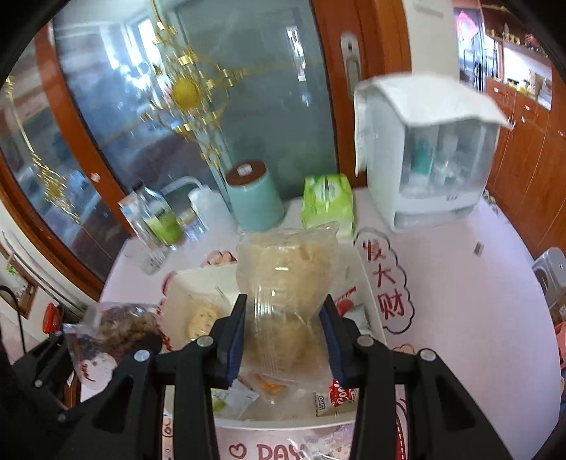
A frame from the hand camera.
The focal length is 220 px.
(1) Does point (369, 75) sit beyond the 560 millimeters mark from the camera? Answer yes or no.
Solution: no
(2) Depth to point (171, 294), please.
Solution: 328 millimeters
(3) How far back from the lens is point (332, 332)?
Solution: 86 millimeters
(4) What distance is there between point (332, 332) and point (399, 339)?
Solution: 275 millimeters
